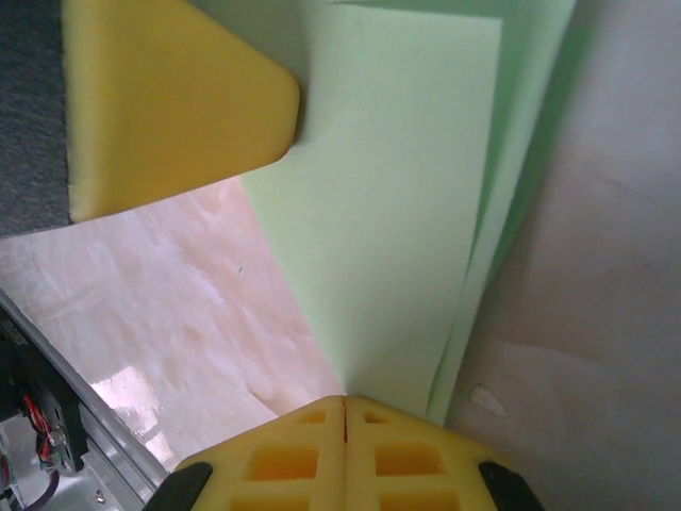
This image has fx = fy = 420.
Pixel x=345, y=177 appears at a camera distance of 7.7 centimetres.
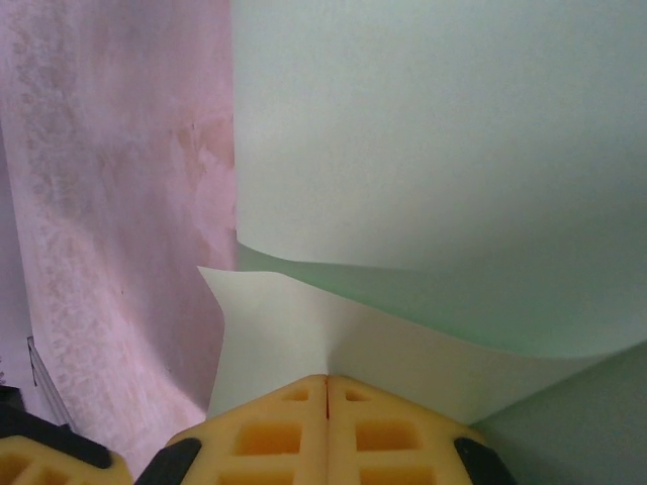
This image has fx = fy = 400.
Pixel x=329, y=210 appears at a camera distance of 8.9 centimetres.
